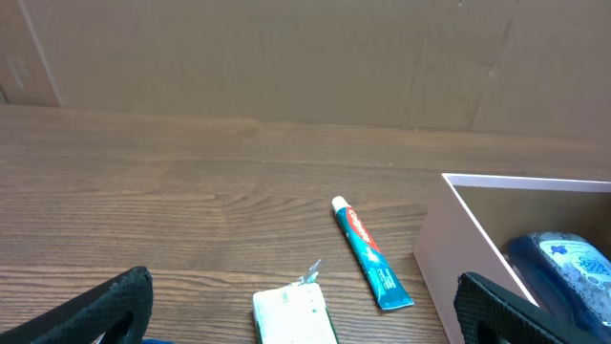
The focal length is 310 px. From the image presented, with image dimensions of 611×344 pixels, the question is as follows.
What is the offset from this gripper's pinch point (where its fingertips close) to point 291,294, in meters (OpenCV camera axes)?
(-0.011, 0.064, 0.154)

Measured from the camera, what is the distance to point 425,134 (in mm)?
610

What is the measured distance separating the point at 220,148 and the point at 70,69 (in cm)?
31.6

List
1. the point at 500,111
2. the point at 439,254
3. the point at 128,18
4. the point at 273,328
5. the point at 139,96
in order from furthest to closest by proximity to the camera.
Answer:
the point at 500,111 → the point at 139,96 → the point at 128,18 → the point at 439,254 → the point at 273,328

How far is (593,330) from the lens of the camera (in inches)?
9.35

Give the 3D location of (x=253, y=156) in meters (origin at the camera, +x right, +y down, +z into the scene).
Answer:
(-0.083, -0.026, 0.486)

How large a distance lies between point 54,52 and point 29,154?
20.1 centimetres

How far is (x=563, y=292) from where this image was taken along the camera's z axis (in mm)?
264

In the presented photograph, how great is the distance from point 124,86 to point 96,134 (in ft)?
0.360

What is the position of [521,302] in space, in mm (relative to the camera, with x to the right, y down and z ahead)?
(50, 30, 72)

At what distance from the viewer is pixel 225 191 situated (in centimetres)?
40.3

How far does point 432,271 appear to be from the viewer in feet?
0.948

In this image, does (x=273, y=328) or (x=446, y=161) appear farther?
(x=446, y=161)

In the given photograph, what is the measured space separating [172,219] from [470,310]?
331 mm

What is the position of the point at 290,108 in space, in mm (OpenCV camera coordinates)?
(-30, -124, 594)

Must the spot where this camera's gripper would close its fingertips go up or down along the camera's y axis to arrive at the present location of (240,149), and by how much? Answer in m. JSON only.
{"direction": "up", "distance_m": 0.072}

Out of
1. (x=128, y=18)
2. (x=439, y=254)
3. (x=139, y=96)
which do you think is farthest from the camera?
(x=139, y=96)

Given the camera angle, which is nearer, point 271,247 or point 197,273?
point 197,273

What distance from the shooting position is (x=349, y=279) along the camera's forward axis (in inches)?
11.83

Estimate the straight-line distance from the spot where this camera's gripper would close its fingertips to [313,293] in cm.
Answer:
16.9

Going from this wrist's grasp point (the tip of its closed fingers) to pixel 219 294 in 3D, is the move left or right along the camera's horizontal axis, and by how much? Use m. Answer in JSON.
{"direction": "left", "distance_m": 0.077}

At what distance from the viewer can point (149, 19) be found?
50.2 cm

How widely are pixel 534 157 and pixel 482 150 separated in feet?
0.304

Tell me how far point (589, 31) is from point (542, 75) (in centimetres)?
9.1

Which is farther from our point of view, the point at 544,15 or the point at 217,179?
the point at 544,15

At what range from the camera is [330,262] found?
31.7 cm

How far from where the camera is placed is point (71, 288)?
26.8cm
